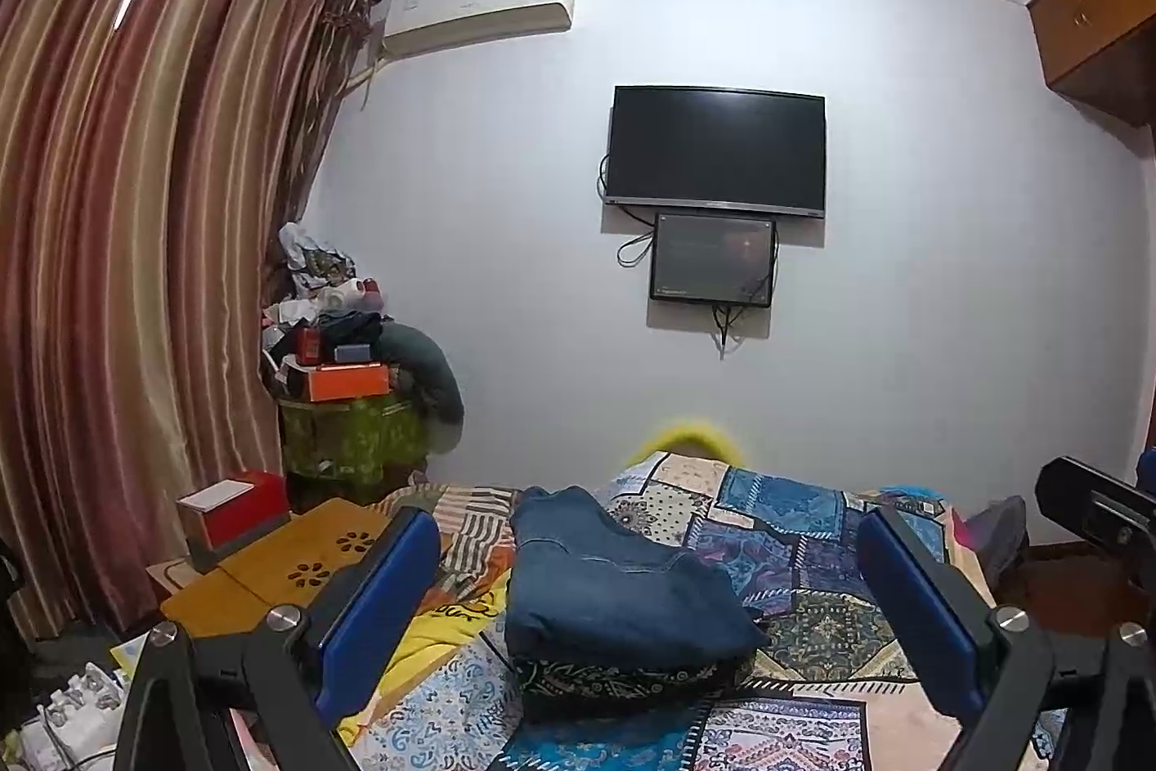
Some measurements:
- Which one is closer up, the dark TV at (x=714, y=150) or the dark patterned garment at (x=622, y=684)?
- Closer: the dark patterned garment
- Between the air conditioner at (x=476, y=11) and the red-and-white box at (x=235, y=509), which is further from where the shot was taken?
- The air conditioner is further.
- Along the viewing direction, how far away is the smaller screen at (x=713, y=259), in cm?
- Maybe 157.5cm.
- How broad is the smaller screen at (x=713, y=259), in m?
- I'd say 0.387m.
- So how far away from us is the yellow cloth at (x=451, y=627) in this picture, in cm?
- The camera is 52.5cm from the yellow cloth at (x=451, y=627).
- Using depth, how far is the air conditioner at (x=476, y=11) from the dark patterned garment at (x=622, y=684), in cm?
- Straight line: 213.3cm.
